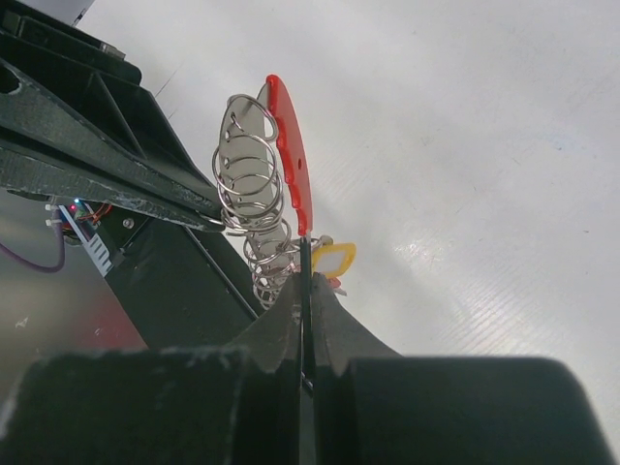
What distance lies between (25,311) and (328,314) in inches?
23.69

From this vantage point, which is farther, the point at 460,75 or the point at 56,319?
the point at 56,319

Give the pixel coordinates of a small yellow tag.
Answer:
[333,257]

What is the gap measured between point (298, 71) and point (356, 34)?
0.246ft

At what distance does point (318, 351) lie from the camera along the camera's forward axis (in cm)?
7.7

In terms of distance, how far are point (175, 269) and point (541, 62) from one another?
443mm

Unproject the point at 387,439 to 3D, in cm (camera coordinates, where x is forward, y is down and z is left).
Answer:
(2.9, 1.6, -0.6)

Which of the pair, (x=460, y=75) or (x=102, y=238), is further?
(x=102, y=238)

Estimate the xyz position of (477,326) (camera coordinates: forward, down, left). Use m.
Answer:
(0.348, 0.083, -0.154)

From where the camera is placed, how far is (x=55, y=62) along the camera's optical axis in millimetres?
139

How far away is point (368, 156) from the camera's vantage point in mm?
396

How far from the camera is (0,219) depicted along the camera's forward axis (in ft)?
1.871

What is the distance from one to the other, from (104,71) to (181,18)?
418 mm

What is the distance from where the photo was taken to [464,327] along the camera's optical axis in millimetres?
351

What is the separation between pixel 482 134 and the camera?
362 millimetres

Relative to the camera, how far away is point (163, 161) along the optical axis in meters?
0.148

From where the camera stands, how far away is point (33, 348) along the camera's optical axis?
0.520m

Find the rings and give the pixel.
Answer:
(246, 188)

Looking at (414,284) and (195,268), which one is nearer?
(414,284)
